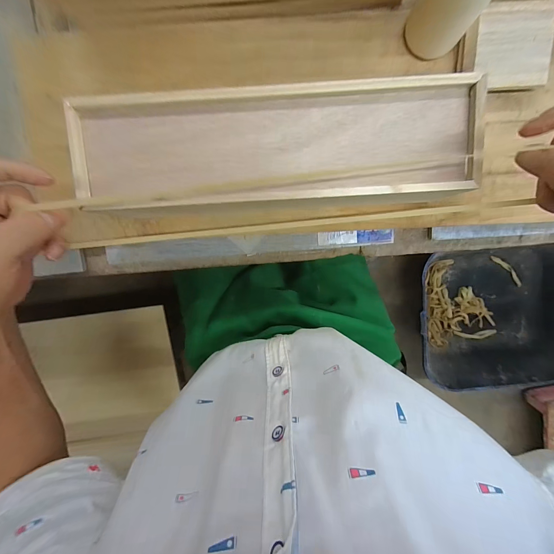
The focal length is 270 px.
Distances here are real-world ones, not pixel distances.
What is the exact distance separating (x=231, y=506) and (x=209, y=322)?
27.8cm

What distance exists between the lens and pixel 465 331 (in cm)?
105.8

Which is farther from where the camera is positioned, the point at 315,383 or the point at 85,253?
the point at 85,253

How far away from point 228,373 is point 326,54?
0.404 meters

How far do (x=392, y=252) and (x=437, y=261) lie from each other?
77.4 cm

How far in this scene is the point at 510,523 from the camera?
16.7cm

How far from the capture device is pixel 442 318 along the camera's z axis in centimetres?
104.5

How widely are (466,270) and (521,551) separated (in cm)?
106.6

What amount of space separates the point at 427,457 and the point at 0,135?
1.874 feet

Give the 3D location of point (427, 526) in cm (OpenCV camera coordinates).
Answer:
(8.9, 14.8, 15.9)

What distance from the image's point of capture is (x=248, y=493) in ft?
0.578

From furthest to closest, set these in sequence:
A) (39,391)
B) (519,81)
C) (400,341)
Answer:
(400,341)
(519,81)
(39,391)

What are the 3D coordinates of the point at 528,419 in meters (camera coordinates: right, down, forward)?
(1.011, 0.574, 1.070)

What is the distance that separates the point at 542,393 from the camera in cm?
103.2

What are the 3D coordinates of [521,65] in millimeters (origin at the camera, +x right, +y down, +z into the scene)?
(280, -242, 305)

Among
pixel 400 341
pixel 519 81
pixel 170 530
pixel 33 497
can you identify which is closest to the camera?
pixel 170 530

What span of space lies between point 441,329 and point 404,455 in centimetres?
103.7

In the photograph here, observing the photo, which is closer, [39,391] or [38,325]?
[39,391]

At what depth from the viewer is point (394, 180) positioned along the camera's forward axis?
0.857 ft

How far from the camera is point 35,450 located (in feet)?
0.852

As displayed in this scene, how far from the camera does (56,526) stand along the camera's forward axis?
20.5cm

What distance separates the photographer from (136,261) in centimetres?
37.6

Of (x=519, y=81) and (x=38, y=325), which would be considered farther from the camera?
(x=38, y=325)
